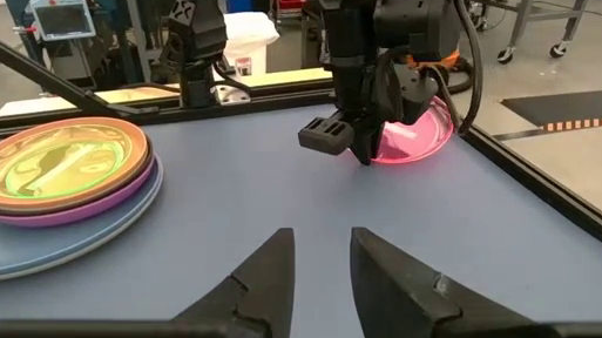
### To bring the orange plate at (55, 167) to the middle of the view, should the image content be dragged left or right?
right

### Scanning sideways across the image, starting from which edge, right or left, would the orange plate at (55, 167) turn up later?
right

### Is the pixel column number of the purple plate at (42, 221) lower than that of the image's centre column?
yes

